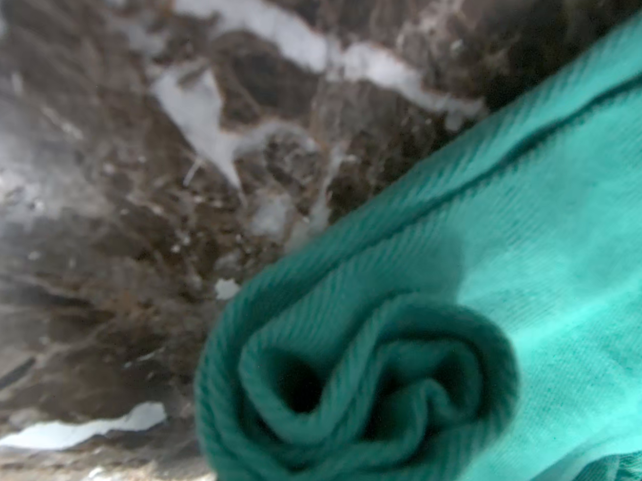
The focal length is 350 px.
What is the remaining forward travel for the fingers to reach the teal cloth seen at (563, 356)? 19 millimeters
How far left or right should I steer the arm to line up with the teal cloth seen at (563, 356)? Right by 76 millimeters
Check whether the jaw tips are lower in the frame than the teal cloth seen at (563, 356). Yes
